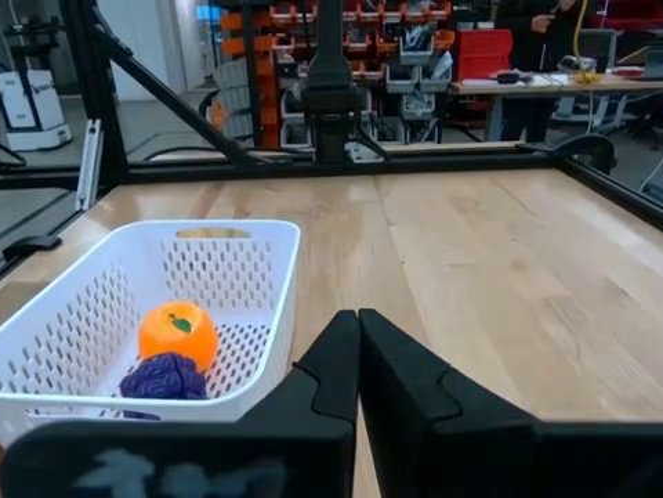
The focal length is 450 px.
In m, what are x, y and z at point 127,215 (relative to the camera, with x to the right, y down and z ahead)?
(-0.279, -0.046, 0.593)

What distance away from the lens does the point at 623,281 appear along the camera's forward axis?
0.417m

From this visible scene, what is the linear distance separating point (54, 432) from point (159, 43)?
5.134 metres

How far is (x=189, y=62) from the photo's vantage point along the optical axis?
4587 millimetres

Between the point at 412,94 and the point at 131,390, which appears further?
the point at 412,94

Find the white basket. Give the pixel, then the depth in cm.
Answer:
(75,345), 27.9 cm

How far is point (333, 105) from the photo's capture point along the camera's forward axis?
0.678 m

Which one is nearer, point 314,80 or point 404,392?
point 404,392

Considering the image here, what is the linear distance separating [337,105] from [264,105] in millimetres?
1886

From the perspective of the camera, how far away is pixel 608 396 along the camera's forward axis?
0.291m

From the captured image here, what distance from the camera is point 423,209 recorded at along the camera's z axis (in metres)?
0.582

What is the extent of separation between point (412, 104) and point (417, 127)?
14.7 centimetres

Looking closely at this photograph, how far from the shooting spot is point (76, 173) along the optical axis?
0.715 m

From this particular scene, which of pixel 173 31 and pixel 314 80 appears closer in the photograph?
pixel 314 80

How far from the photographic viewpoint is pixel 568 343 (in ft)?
1.112

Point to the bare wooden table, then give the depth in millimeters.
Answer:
(517, 275), 429 millimeters

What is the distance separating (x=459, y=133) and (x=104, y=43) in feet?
10.540

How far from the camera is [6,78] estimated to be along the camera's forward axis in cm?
316.0

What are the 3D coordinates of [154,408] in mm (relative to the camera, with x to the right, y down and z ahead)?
(-75, 67, 182)
